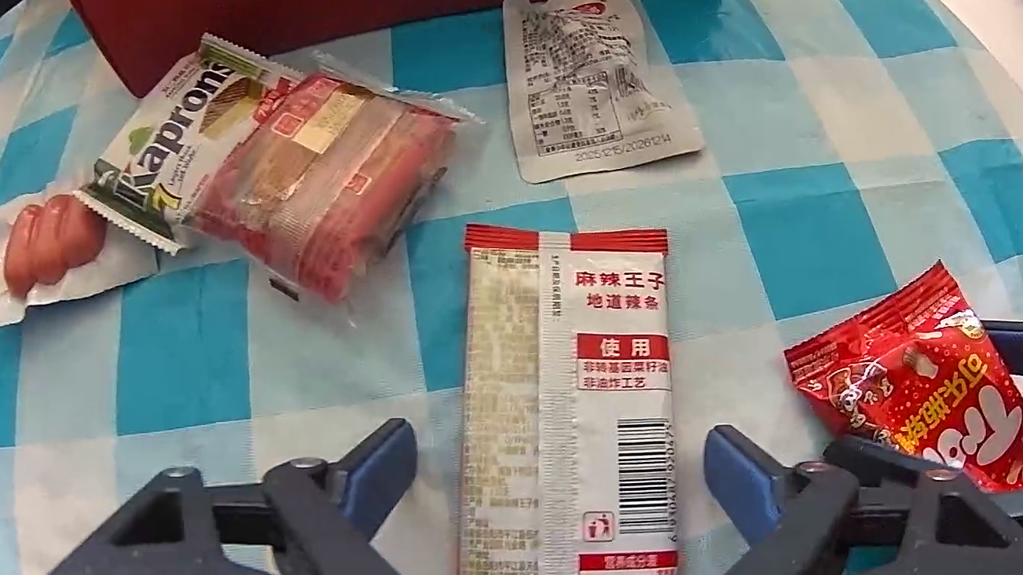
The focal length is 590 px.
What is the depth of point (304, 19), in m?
0.20
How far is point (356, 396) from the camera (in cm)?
16.2
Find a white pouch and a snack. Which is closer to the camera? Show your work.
White pouch: at (584, 111), depth ≈ 19.8 cm
Snack: at (570, 487), depth ≈ 14.8 cm
Comparison: 14.8 < 19.8
Answer: snack
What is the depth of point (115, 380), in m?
0.16
